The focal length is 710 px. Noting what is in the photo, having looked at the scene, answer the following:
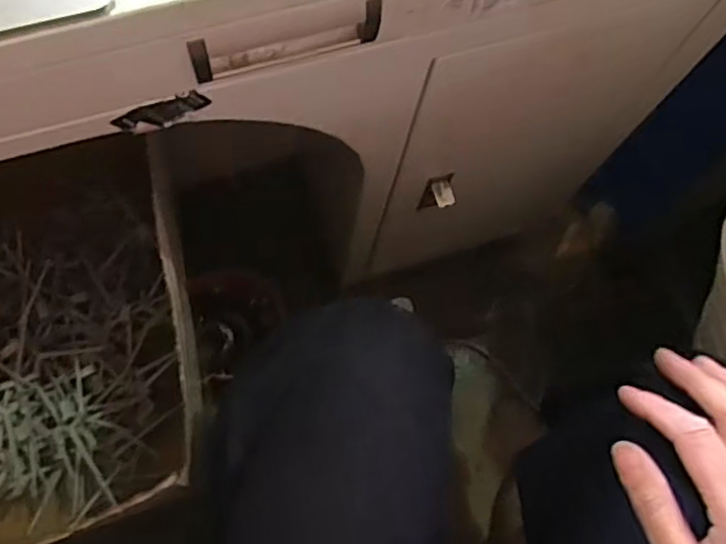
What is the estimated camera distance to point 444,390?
47.6 cm

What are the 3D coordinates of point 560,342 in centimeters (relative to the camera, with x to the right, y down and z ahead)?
(27.5, 9.3, 104.4)

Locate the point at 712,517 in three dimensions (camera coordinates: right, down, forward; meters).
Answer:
(0.166, 0.115, 0.367)

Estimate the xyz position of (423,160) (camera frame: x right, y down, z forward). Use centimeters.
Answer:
(5.2, -10.5, 64.3)

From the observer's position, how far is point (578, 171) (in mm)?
841

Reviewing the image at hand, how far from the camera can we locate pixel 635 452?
0.394 metres

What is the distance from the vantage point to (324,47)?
1.358ft

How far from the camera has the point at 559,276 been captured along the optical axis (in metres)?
1.033

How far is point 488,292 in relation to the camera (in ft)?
3.522

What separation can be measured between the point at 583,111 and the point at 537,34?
21.9 centimetres

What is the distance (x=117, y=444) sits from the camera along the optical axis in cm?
78.3

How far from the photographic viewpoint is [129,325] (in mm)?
792

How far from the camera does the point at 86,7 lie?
0.320 meters
